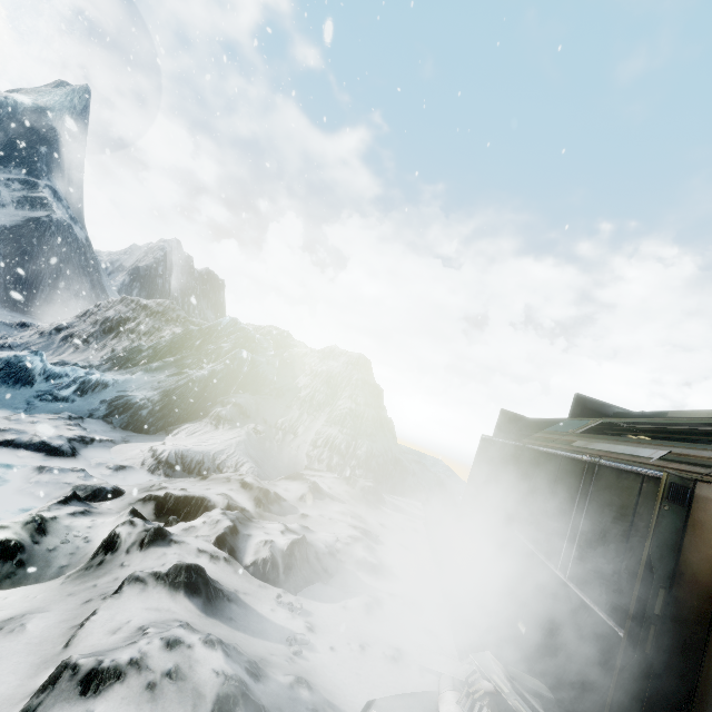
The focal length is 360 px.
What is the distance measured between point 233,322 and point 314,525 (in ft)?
42.5

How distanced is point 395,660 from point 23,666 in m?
3.39

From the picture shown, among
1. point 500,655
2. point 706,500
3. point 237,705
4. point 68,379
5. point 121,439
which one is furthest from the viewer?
point 68,379

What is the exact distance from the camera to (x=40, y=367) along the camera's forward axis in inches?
431

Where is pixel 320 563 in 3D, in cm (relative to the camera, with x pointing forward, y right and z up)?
(568, -56, -331)

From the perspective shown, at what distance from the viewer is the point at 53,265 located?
35.0 m

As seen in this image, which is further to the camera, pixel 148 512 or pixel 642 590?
pixel 148 512

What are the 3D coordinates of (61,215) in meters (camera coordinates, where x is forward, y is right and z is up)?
(38.19, -31.56, 15.10)

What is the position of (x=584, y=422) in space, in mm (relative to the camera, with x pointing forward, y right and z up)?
(7070, 4540, -1315)

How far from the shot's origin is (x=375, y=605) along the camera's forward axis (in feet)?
16.3

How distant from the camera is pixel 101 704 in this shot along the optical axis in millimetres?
2197

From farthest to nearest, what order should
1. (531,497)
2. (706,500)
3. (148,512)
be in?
(148,512), (531,497), (706,500)

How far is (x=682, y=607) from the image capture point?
2914 mm

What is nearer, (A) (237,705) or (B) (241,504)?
(A) (237,705)

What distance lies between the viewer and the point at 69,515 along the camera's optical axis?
5.28 m

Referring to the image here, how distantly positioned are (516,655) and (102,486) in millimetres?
7325

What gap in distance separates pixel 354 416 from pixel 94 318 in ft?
51.9

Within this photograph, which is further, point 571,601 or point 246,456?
point 246,456

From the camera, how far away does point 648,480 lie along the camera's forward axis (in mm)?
3422

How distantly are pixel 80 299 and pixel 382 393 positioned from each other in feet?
121

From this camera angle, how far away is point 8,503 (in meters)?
5.97

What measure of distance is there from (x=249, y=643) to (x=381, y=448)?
33.9ft

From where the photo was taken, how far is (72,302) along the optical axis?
35688 millimetres
